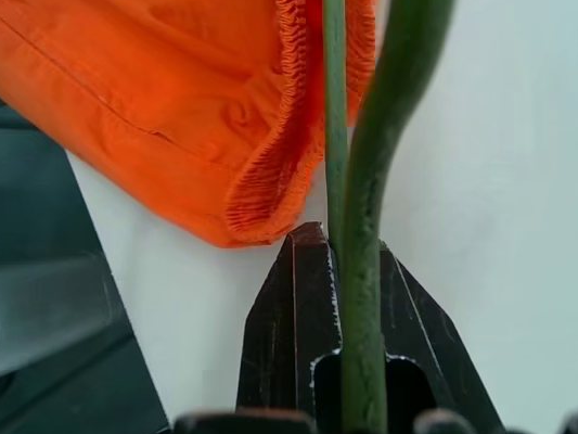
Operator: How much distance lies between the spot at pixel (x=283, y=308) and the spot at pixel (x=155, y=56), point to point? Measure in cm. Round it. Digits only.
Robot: 16
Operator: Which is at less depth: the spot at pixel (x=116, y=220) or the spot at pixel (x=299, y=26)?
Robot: spot at pixel (x=299, y=26)
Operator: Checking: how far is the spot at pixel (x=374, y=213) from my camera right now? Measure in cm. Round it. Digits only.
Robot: 7
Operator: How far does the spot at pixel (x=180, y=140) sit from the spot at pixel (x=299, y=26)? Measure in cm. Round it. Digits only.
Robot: 9
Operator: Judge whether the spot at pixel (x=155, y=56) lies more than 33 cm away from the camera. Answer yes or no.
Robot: No.
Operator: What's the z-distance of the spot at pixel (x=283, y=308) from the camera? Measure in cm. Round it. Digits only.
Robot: 7
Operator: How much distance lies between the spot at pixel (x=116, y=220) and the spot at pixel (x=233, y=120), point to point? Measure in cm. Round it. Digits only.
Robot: 7
